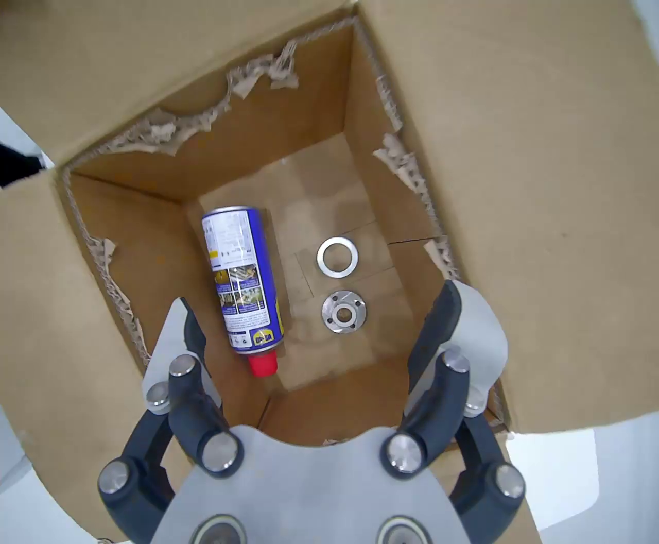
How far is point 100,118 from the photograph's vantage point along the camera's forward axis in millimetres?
154

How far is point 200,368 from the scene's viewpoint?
8.1 cm

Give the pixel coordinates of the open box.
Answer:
(514, 180)

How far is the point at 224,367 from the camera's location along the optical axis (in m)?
0.278

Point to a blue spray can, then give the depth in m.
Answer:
[241, 278], 0.261 m

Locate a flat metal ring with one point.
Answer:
(337,257)

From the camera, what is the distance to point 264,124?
0.745 feet

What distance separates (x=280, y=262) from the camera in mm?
324

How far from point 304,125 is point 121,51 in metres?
0.156

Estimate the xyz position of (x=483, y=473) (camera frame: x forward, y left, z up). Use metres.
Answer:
(0.066, -0.043, -0.055)

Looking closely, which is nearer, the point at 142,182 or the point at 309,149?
the point at 142,182

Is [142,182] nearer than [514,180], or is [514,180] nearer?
[514,180]

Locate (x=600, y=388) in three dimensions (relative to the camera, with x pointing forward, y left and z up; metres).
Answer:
(0.140, -0.166, -0.070)

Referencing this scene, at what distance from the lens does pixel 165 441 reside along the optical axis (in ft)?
0.251

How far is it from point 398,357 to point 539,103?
0.284 m

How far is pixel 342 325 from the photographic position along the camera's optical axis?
12.53 inches

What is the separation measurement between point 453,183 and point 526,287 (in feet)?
0.245

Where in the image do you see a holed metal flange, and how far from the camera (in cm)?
(344, 311), 32.2 cm

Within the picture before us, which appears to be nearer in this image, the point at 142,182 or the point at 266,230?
the point at 142,182

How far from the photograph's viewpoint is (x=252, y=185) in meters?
0.313

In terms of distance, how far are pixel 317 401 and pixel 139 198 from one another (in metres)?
0.294
